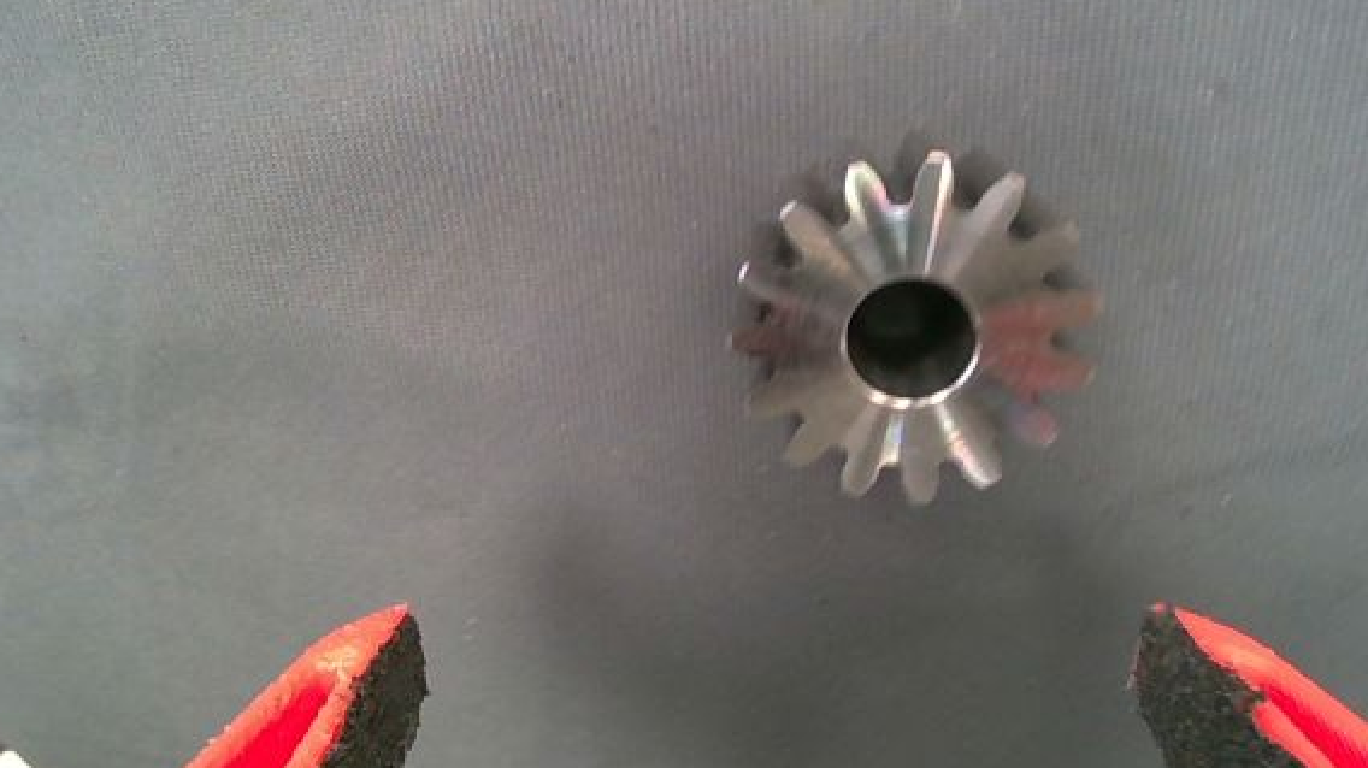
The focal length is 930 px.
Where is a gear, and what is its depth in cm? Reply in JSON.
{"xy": [911, 321], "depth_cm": 11.7}
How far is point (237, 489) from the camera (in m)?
0.156
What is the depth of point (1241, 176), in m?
0.119
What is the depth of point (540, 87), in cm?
12.5
